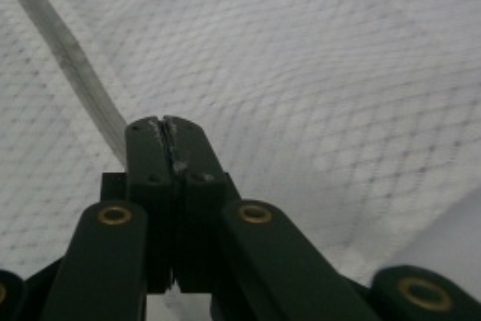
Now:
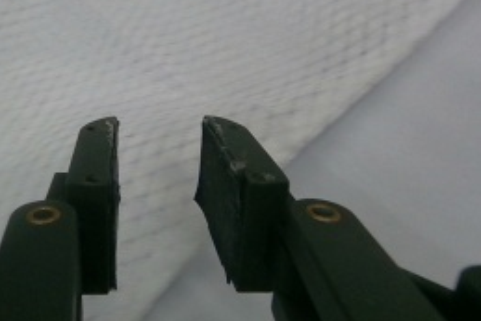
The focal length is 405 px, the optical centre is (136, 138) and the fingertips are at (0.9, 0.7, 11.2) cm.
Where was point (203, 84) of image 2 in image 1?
[449, 29]
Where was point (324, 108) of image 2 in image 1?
out of view
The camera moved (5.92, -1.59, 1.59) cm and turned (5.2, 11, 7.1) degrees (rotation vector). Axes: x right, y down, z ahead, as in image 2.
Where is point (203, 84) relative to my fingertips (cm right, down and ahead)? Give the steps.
Same point in image 1: (449, 29)
Lens distortion: small
With the camera's turn undone = (449, 29) rotated by (-5.2, -11, -7.1) degrees = (324, 49)
Disparity in x = 324 - 203 = 121 px
Pixels from centre = 324 - 136 = 188 px
Depth = (focal length * move right - pixels from centre * move ahead) / disparity = (405 * 5.92 - 188 * 1.59) / 121 = (2397.6 - 298.92) / 121 = 2098.68 / 121 = 17.3 cm
Right of the camera = (x - centre x) * depth / focal length = (203 - 136) * 17.3 / 405 = 2.9 cm
Down from the camera = (y - centre y) * depth / focal length = (84 - 138) * 17.3 / 405 = -2.3 cm
Offset = (right, down, depth) - fingertips = (2.9, -2.3, 17.3) - (0.9, 0.7, 11.2) = (2.0, -3.0, 6.1) cm
Would the fingertips close on that exact spot? no
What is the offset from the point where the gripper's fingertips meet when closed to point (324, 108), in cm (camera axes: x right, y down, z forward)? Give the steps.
Same point in image 1: out of view, so can't triangulate
Estimated depth: about 15.2 cm
Right of the camera = (x - centre x) * depth / focal length = (324 - 136) * 15.2 / 405 = 7.1 cm
Down from the camera = (y - centre y) * depth / focal length = (108 - 138) * 15.2 / 405 = -1.1 cm
Offset = (right, down, depth) - fingertips = (7.1, -1.1, 15.2) - (0.9, 0.7, 11.2) = (6.2, -1.8, 4.0) cm
Would the fingertips close on that exact spot? no
